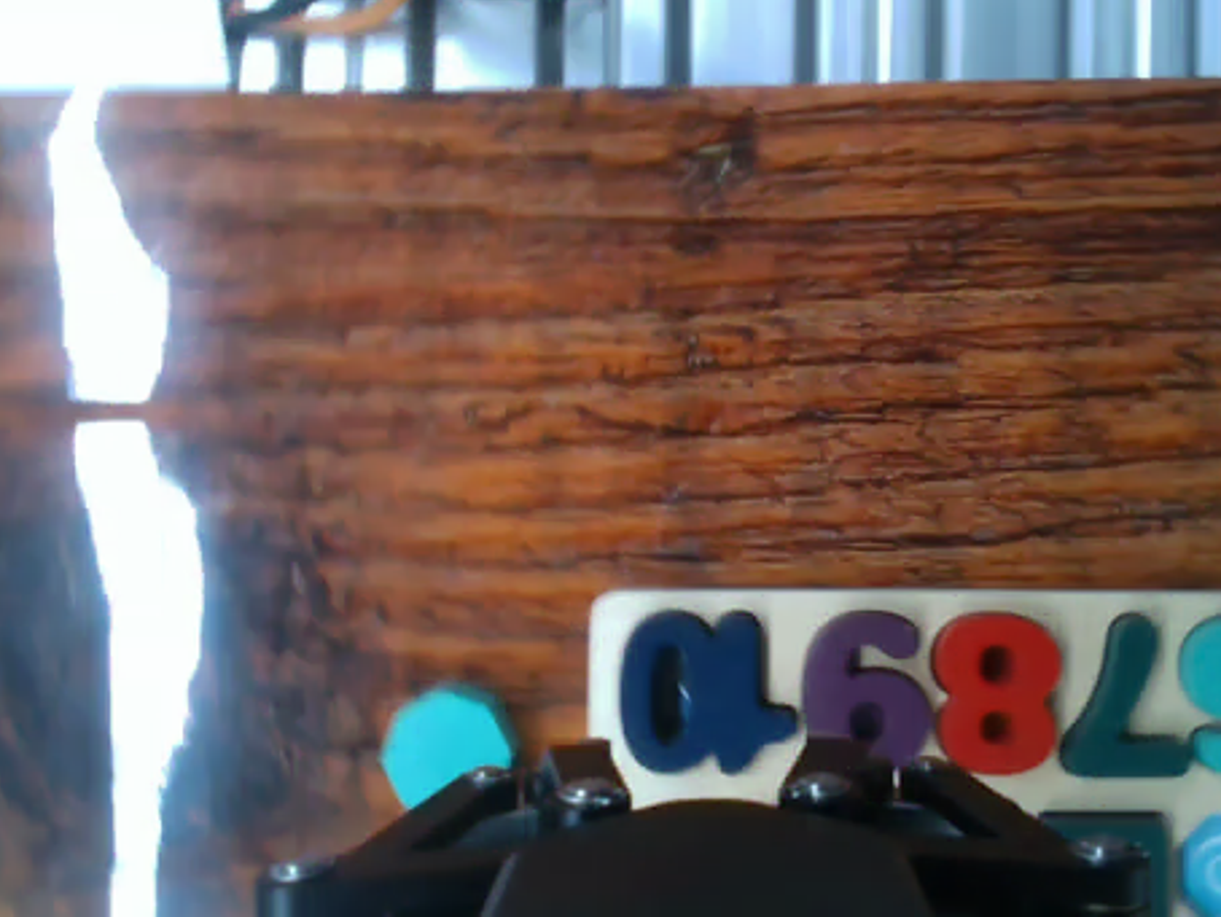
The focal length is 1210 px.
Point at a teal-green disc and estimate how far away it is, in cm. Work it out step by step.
Location: (442, 740)
Edges: (381, 764), (506, 713)
Span in the image = √((506 − 381)² + (764 − 713)²) = 135 px
True span ≈ 4.0 cm
Distance = focal length × true span / span in the image = 1210 × 4.0 / 135 = 35.9 cm
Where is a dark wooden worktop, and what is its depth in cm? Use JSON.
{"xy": [749, 353], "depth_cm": 37.2}
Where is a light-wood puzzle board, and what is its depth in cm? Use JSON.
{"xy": [1066, 654], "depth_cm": 36.2}
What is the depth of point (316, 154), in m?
0.37
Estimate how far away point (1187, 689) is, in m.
0.36
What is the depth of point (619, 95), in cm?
37.2
